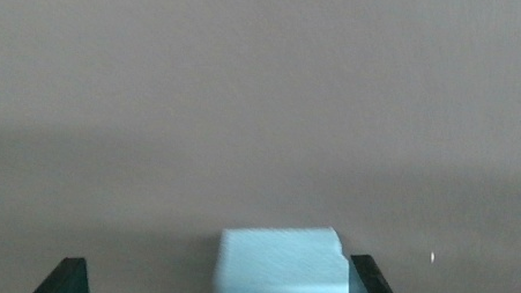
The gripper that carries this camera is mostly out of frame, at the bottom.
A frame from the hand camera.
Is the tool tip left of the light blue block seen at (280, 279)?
yes
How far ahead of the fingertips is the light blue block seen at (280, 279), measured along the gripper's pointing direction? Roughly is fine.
2 in
